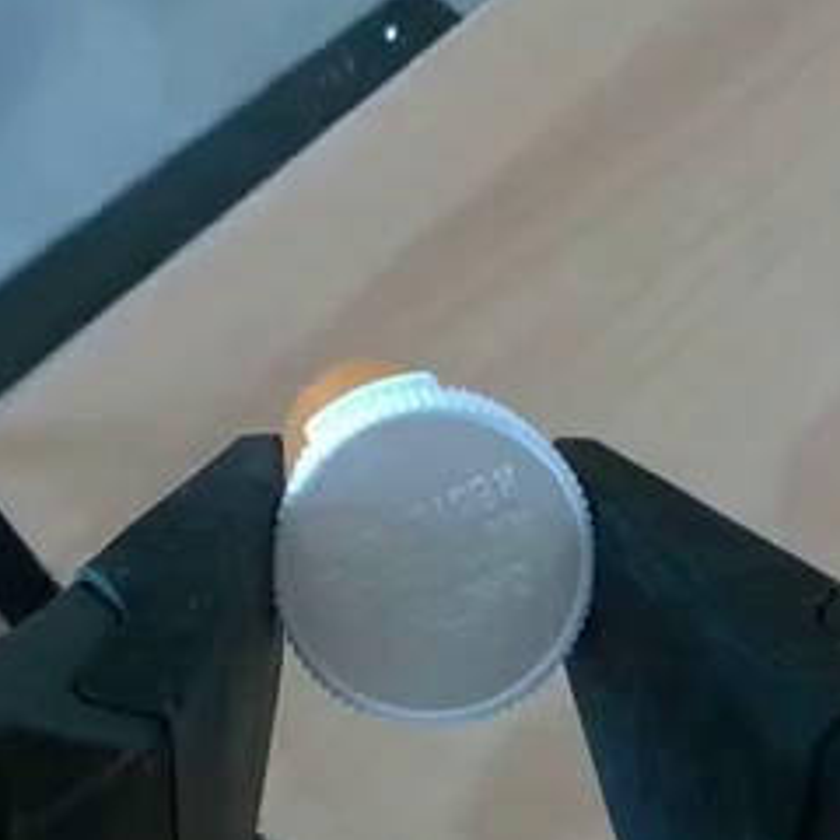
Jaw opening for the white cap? 1.0 inches.
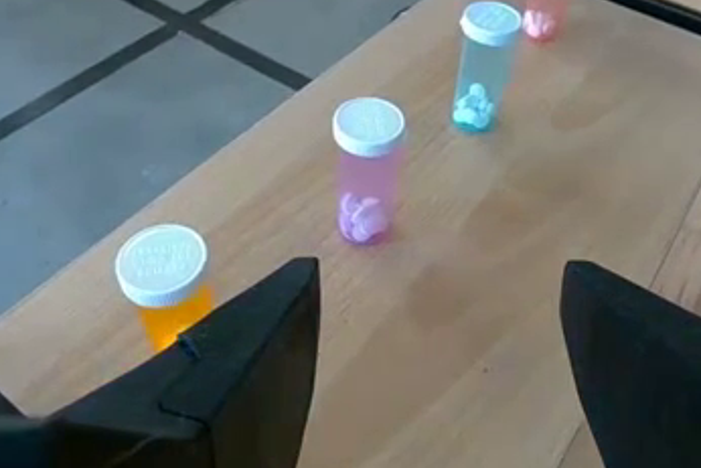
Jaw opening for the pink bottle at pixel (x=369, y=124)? 0.9 inches.
